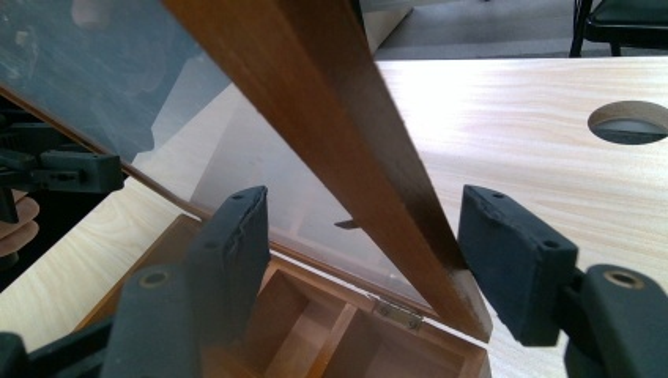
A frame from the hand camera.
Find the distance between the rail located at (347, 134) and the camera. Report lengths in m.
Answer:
0.049 m.
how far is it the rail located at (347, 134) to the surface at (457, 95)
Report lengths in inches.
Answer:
13.3 in.
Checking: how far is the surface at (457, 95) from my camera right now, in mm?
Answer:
349 mm.
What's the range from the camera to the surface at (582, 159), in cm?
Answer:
24.7 cm.
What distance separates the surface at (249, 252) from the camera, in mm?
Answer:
85 mm.
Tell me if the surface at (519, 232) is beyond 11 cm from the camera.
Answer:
No.
